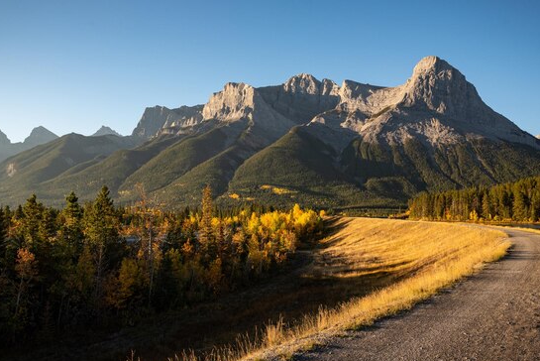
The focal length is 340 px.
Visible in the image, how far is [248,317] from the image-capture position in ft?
150

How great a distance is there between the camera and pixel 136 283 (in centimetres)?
5216

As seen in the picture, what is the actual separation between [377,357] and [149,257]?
171ft

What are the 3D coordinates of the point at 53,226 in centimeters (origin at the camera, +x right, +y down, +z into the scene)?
(-3668, 784, 5725)

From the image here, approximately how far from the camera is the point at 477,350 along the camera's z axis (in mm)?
9260

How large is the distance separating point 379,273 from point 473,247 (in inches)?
696

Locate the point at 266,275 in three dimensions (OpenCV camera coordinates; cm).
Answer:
(-88, 2112, 7530)

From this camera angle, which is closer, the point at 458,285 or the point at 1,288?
the point at 458,285

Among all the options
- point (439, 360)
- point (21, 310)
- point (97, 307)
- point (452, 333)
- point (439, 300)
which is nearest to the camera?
point (439, 360)

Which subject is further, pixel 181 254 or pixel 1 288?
pixel 181 254

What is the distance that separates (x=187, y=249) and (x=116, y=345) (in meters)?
31.4

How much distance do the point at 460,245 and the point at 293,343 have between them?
44308mm

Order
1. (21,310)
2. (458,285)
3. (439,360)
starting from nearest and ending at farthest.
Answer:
(439,360) → (458,285) → (21,310)

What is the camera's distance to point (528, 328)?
10.7 m

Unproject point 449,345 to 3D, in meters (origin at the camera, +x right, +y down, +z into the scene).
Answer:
(5.17, 4.77, 9.75)

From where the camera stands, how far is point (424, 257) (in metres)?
51.1

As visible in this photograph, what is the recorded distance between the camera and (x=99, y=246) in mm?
50870

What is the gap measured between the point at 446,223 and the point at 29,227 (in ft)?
259

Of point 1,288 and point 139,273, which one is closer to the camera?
point 1,288

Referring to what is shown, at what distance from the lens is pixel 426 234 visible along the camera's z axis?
69.6 m

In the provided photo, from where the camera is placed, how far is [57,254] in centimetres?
4596

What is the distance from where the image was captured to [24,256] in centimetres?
3997

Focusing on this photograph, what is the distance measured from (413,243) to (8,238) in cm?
6882
